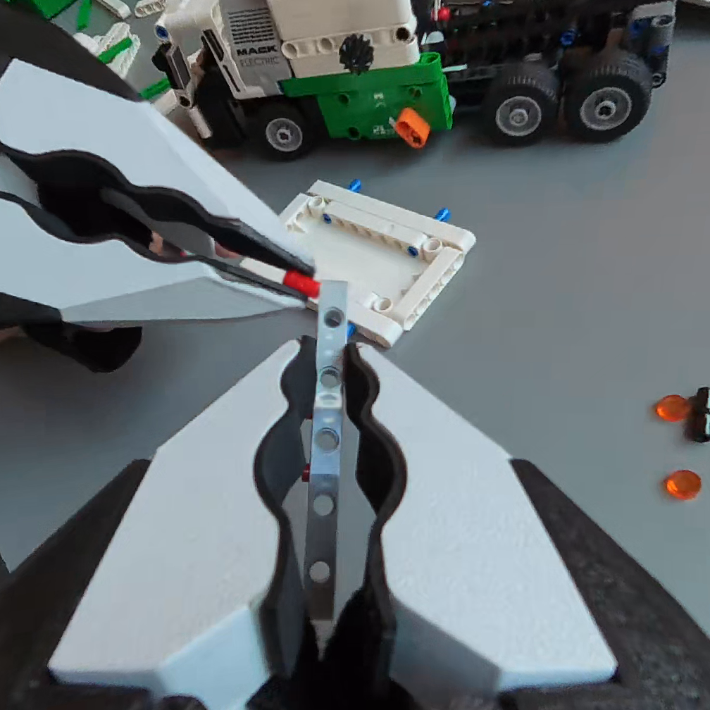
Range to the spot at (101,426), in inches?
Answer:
9.2 inches
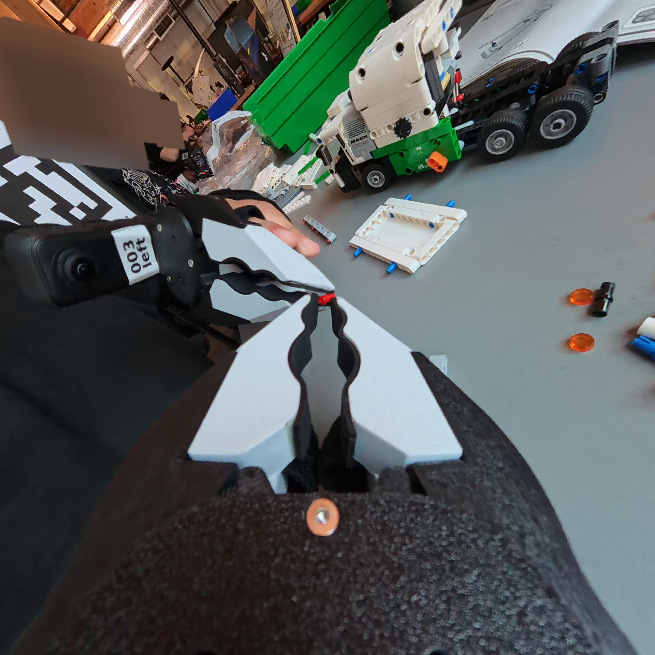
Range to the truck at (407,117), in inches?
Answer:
8.2 inches
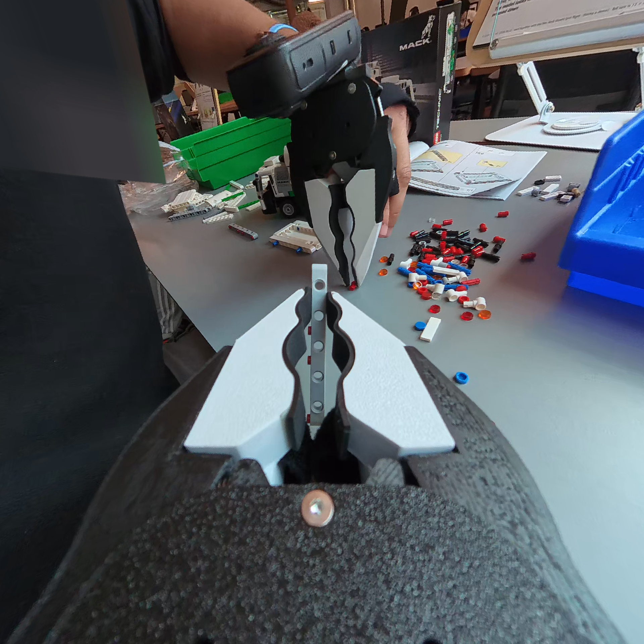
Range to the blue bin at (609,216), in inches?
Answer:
8.1 inches
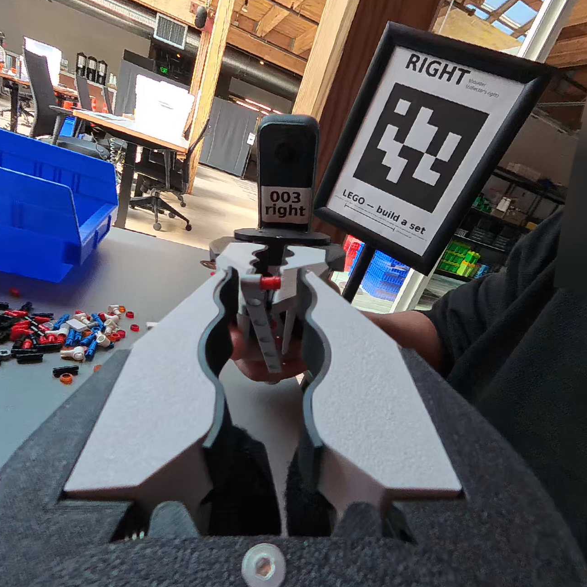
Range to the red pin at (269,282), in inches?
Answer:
5.9 inches
